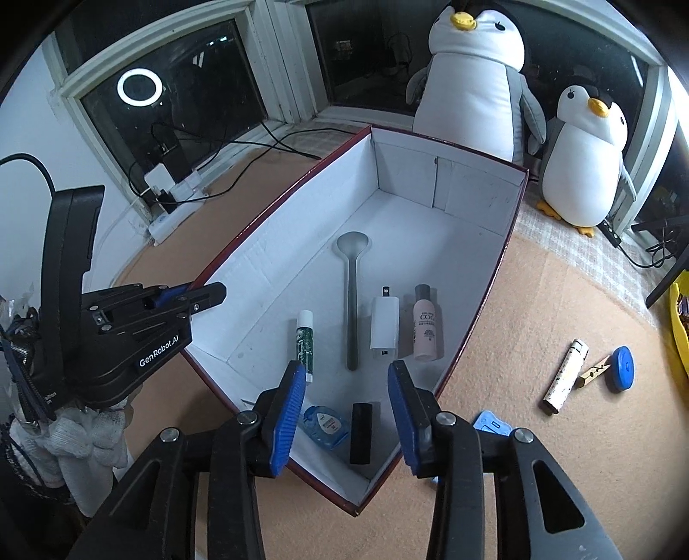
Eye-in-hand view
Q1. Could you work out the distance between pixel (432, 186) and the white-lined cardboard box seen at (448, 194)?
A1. 22 mm

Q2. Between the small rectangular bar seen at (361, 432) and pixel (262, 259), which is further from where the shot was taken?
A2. pixel (262, 259)

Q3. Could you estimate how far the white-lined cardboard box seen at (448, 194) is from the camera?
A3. 288 mm

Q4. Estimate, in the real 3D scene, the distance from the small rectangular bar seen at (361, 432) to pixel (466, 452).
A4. 150 mm

